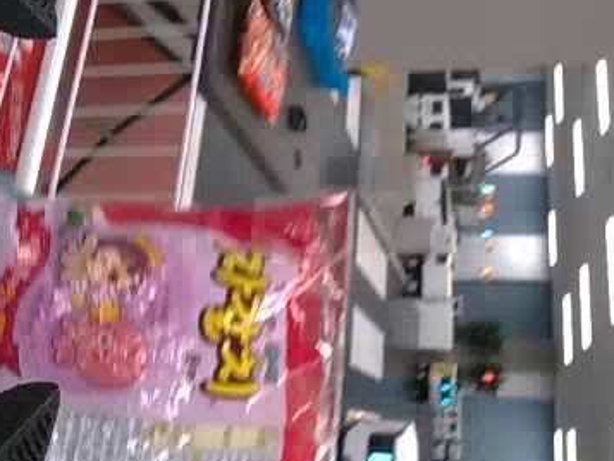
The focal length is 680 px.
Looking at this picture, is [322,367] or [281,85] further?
[281,85]

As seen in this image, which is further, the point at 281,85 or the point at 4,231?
the point at 281,85

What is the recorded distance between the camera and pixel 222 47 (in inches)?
45.79

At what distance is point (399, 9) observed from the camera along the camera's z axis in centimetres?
212.3

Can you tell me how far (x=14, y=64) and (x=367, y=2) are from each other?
1.853m

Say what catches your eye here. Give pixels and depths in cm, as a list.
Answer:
- pink-and-red bag (116, 365): 25.4 cm

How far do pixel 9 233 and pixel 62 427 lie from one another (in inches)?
2.93

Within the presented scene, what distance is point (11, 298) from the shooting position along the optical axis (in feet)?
0.819

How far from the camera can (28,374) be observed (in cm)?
24.7

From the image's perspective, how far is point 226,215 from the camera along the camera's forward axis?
0.978 feet

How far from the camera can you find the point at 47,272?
25.4 cm

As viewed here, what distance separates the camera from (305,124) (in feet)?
5.315

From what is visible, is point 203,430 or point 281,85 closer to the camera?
point 203,430

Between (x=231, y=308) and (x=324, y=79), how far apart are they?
1.559 m

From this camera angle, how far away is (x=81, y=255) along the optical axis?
0.850 feet

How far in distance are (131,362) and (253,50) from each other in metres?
1.017

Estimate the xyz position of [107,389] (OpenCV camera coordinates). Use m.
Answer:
(-0.073, 0.058, 0.252)

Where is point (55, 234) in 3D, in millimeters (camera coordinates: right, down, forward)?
(-95, 1, 261)
